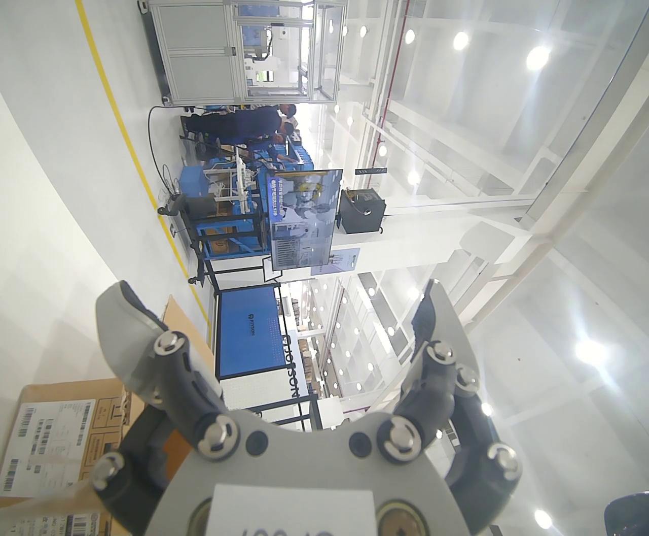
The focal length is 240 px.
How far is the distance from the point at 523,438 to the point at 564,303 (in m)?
4.485

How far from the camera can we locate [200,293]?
10.818 feet

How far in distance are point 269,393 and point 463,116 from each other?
8.035 meters

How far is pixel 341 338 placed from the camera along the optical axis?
9.359 meters

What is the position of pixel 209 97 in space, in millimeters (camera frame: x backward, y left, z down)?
(-2624, 1131, -1954)

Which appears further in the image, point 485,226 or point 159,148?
point 485,226

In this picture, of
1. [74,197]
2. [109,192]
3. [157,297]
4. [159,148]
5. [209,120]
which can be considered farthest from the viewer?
[209,120]

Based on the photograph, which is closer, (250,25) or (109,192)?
(109,192)

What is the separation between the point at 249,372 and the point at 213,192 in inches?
95.38

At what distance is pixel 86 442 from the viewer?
272 millimetres

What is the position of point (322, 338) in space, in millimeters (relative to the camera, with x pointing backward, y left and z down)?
(-9345, -482, 2531)

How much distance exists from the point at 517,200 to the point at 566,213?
3.084ft

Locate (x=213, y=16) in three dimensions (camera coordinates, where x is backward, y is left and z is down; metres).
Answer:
(-2.107, 0.912, -2.417)

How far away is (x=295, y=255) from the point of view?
3267 mm

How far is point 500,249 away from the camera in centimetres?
437.2

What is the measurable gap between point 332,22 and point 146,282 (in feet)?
10.717

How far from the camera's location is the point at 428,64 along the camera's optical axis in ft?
20.917

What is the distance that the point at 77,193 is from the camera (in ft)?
3.996

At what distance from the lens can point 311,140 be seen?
7892 millimetres

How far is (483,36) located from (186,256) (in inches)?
306.06

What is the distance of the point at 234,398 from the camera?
3057mm

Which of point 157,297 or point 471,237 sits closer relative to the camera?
point 157,297

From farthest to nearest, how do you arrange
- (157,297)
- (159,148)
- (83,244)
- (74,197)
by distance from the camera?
(159,148) > (157,297) > (74,197) > (83,244)
